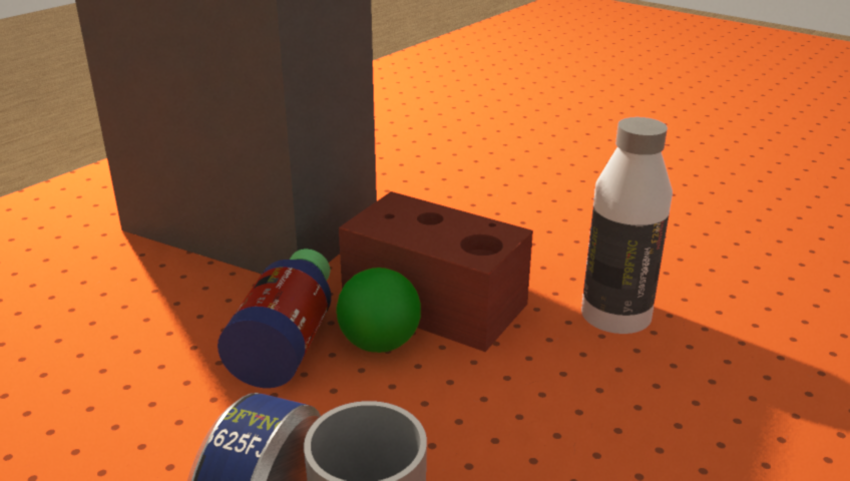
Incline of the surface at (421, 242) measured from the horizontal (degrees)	0
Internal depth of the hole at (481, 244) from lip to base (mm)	12
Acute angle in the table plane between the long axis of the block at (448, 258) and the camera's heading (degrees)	59
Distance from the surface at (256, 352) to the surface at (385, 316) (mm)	81
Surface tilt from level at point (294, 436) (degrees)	89
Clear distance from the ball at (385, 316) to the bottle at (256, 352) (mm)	9
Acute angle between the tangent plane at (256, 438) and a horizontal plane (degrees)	13
